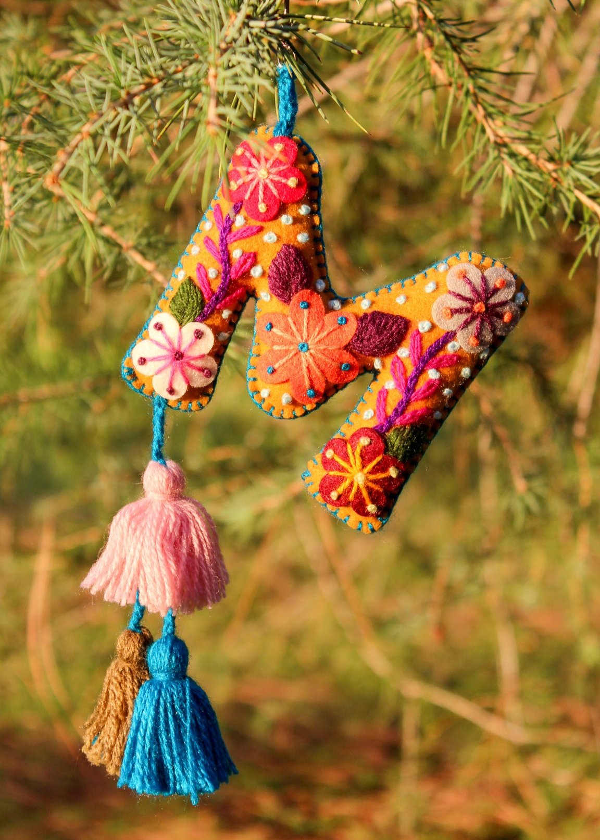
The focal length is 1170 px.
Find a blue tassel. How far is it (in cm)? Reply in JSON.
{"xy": [174, 729], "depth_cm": 34.1}
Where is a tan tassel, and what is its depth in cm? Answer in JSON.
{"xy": [116, 701], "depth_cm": 35.1}
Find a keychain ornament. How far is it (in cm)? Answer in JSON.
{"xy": [284, 385], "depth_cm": 34.5}
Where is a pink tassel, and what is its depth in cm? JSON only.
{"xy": [162, 550], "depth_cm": 33.9}
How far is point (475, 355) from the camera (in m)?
0.346
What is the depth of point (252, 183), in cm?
33.6
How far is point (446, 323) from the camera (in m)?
0.341
